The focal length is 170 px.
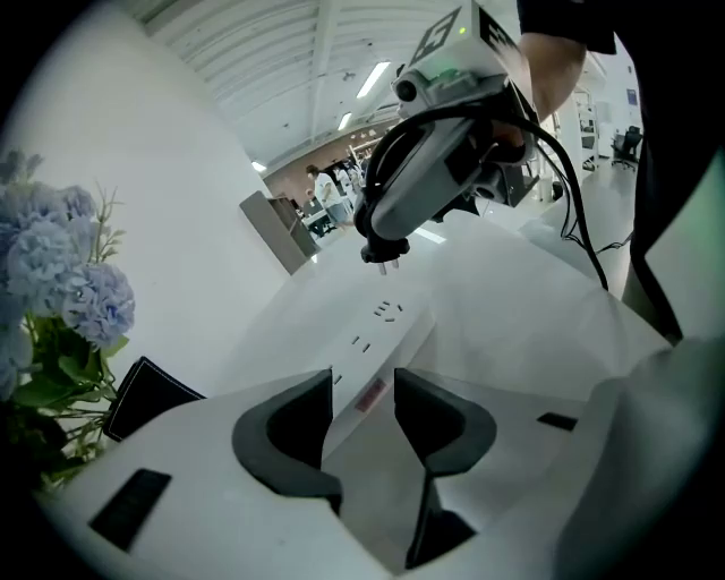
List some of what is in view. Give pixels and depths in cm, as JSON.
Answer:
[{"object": "plug", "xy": [383, 253], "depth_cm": 11.0}, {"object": "power strip", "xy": [381, 341], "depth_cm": 13.2}]

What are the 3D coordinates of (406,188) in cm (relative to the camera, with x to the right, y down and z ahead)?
(2.3, -5.4, 8.4)

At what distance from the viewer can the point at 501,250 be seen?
183 mm

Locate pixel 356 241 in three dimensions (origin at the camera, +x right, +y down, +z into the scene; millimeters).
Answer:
(-19, -123, 444)

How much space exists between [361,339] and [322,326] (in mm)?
110

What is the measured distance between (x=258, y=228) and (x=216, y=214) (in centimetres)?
30.2

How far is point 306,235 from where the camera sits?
60.93 inches

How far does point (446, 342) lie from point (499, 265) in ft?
0.390

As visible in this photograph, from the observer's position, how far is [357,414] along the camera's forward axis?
0.110 meters

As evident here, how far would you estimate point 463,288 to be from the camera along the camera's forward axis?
172 millimetres

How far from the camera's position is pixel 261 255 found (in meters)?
0.732

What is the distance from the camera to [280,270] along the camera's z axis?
2.884ft

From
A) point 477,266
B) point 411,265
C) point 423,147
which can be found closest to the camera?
point 423,147

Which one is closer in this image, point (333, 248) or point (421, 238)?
point (421, 238)

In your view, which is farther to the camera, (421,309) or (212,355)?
(212,355)

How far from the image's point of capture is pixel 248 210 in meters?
0.735

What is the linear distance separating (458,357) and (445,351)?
0.012m

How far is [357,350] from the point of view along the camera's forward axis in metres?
0.135
